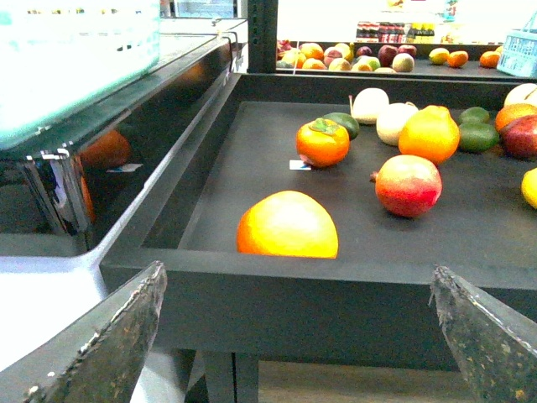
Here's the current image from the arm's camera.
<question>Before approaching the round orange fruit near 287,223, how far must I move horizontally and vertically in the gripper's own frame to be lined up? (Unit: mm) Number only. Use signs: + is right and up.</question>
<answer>[8, -89]</answer>
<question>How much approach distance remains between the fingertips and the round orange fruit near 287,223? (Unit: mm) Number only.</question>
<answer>165</answer>
